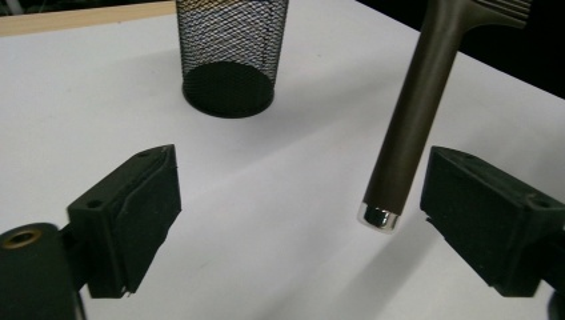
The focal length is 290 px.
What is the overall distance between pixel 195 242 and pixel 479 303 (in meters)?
0.169

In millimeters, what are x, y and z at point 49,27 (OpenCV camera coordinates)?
(-270, -154, 333)

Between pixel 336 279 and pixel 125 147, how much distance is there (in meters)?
0.167

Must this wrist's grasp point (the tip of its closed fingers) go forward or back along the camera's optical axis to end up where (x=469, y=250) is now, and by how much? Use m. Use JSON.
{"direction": "back", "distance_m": 0.035}

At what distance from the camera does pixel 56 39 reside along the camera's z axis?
285mm

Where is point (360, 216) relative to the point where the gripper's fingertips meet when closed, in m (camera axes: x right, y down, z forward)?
(0.027, 0.025, 0.025)

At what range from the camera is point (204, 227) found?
6.80 inches

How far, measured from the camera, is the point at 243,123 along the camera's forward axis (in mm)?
243

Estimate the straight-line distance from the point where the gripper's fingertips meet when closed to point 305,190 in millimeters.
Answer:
95

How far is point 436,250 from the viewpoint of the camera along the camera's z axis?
0.188 meters

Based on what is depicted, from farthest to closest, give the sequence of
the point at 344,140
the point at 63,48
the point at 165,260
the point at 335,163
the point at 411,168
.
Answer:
the point at 63,48
the point at 344,140
the point at 335,163
the point at 165,260
the point at 411,168

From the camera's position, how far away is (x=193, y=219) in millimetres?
175

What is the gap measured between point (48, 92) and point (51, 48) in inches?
2.84

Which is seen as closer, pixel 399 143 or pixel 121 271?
pixel 121 271

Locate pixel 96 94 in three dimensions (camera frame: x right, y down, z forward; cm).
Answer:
(-15.5, -5.5, 23.8)

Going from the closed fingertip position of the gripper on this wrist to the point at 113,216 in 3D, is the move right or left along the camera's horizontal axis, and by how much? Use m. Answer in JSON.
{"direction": "left", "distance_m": 0.046}

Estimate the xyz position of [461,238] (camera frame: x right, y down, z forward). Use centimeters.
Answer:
(5.0, 2.2, 8.0)

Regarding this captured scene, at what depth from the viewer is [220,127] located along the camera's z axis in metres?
0.235

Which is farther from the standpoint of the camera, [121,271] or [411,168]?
[411,168]

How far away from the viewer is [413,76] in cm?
13.4

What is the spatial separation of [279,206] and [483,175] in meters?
0.131

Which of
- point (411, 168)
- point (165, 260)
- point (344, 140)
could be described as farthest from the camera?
point (344, 140)

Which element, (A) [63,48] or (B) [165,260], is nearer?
(B) [165,260]

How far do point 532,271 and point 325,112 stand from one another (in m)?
0.219

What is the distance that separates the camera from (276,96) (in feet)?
0.906

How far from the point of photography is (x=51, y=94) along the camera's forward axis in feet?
0.753

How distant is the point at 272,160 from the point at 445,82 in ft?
0.410
